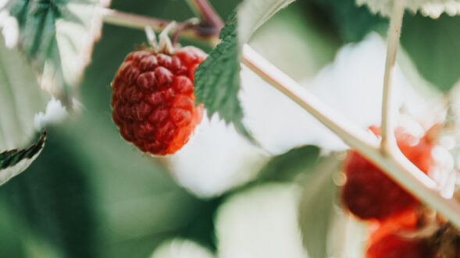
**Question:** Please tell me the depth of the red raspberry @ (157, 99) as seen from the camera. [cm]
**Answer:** The red raspberry @ (157, 99) sits about 18.1 centimeters away.

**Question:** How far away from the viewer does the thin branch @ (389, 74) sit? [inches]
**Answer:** Roughly 6.6 inches.

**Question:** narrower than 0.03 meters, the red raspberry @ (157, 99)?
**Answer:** Yes.

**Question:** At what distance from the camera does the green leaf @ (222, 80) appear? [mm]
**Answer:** It's about 146 millimeters away.

